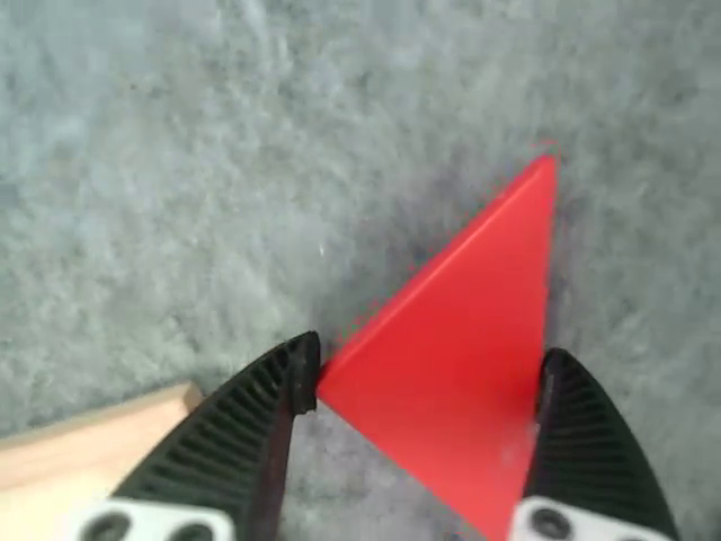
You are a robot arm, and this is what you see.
Please verify whether the lens is less than 7 cm from the red triangle at (462, 327).
no
Camera distance of the spot at (196, 253)?
about 12.8 cm
which of the spot at (686, 427) and the spot at (429, 296) does the camera see from farther away
the spot at (686, 427)
What's the depth of the spot at (217, 45) in this frame?
about 11.5 cm
Based on this photo, what's the distance between the red triangle at (462, 327) and the spot at (344, 234)?
about 3.6 cm
Are the camera and the spot at (344, 234) separated by more than 6.8 cm?
yes
What's the distance from my viewpoint to the spot at (268, 59)?
about 11.5 cm
